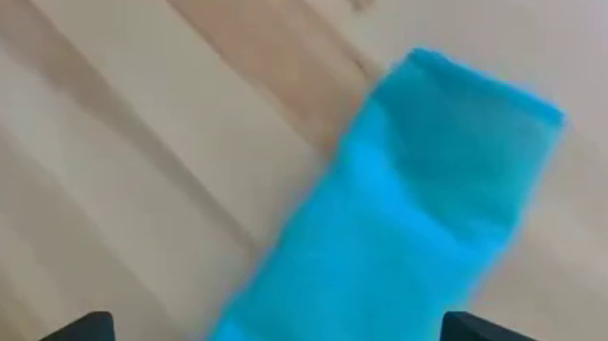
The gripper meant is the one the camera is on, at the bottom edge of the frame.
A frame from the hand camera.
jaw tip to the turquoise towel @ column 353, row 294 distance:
4 inches.
